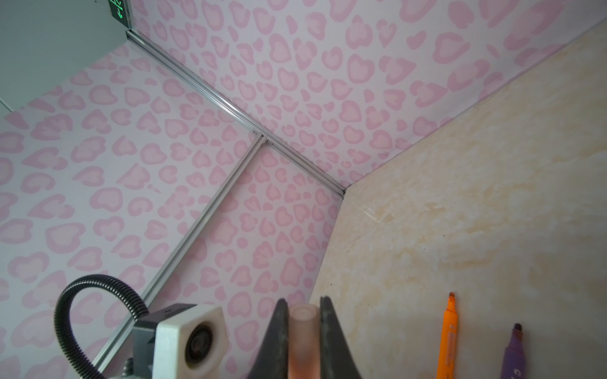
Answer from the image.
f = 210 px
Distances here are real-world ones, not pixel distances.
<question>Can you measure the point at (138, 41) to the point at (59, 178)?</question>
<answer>19.7 inches</answer>
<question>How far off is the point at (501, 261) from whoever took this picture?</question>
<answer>10.7 inches</answer>
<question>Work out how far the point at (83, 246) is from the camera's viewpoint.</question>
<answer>21.1 inches</answer>
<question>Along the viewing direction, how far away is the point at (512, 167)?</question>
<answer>12.7 inches</answer>
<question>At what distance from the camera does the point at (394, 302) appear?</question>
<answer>14.8 inches</answer>
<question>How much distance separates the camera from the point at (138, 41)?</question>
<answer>29.4 inches</answer>
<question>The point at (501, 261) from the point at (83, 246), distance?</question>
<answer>33.4 inches</answer>
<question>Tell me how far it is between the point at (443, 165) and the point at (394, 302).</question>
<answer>11.3 inches</answer>
